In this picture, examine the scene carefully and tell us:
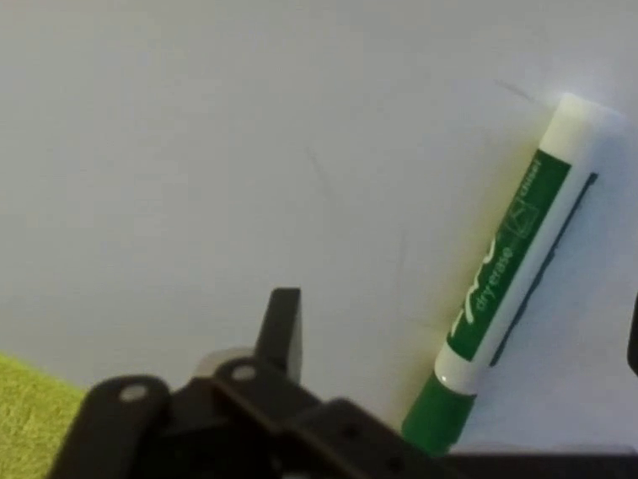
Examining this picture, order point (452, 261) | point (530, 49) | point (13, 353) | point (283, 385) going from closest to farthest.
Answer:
1. point (283, 385)
2. point (530, 49)
3. point (452, 261)
4. point (13, 353)

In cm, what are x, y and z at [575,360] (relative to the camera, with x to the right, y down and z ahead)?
(8.4, 4.0, 19.9)

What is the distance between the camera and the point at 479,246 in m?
0.188

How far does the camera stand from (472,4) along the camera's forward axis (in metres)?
0.165

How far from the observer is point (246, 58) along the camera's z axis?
17.3cm

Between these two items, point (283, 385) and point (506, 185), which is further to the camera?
point (506, 185)

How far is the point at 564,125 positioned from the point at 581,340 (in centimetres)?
7.1

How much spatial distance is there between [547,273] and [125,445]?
0.454 ft

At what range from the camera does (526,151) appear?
177mm

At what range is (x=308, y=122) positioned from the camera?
0.584 ft

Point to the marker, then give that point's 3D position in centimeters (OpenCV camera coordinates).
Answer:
[510, 255], at (5.6, 0.5, 17.8)

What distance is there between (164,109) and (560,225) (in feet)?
0.388

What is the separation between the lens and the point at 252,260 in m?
0.194

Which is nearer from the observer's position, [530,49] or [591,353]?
[530,49]

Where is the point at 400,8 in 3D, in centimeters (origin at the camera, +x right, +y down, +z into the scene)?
(2.2, -6.3, 16.6)

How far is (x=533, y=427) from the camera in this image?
0.683 feet

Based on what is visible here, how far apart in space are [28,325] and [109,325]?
1.04 inches

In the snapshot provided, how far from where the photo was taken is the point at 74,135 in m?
0.183
